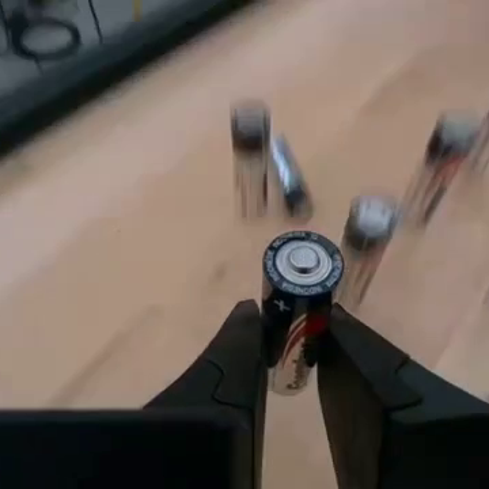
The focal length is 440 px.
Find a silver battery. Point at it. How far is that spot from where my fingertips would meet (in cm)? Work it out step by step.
Where the fingertips would meet: at (295, 326), depth ~ 11.0 cm
Silver battery: at (249, 116), depth ~ 15.2 cm
Forward = object depth - fingertip depth = 15.2 - 11.0 = 4.2 cm
Right of the fingertips ~ -1.2 cm
Down from the fingertips ~ -6.5 cm
Distance = sqrt(forward**2 + right**2 + down**2) = sqrt(4.2**2 + (-1.2)**2 + (-6.5)**2) = 7.8 cm
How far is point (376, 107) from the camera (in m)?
0.23
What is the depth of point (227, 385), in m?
0.07
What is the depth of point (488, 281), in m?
0.17
